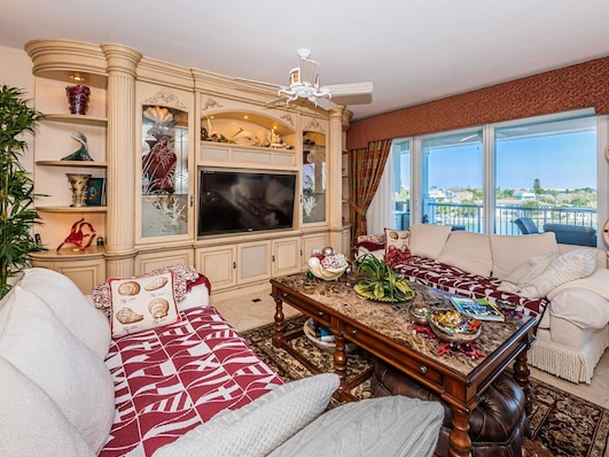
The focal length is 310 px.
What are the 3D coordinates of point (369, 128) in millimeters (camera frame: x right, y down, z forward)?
(1094, -1654, 4936)

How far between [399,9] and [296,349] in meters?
2.69

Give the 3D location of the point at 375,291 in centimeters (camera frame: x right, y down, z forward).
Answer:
(49, 42, 204)

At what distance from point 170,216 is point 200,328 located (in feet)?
6.41

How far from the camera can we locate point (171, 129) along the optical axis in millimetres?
3436

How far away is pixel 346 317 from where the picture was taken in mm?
1813

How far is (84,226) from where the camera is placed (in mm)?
3364

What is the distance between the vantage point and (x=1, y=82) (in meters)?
2.97

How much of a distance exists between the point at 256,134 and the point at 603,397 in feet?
14.4

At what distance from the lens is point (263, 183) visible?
4.09m

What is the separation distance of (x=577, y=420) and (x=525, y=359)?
1.42 ft

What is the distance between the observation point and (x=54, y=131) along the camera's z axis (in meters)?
3.20

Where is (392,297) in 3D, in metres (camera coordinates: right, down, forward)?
(0.59, 0.46, 1.99)

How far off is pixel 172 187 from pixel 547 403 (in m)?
3.74

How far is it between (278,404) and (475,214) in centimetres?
391

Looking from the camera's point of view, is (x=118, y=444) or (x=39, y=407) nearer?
(x=39, y=407)

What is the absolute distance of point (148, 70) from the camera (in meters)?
3.19

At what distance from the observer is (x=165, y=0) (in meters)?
2.16

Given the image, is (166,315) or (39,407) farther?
(166,315)

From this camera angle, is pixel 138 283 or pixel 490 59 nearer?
pixel 138 283

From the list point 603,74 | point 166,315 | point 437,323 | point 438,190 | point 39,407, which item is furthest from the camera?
point 438,190

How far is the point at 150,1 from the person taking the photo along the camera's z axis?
2.19m

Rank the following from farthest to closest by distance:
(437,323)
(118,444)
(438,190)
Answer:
(438,190) > (437,323) > (118,444)
